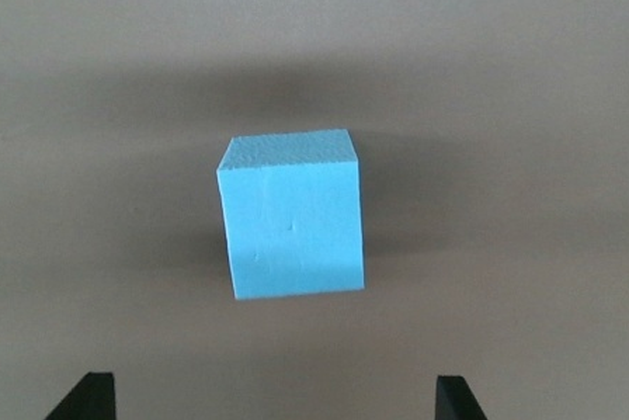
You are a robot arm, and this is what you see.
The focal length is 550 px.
Q1. distance from fingertips to the blue block?
A1. 8.8 centimeters

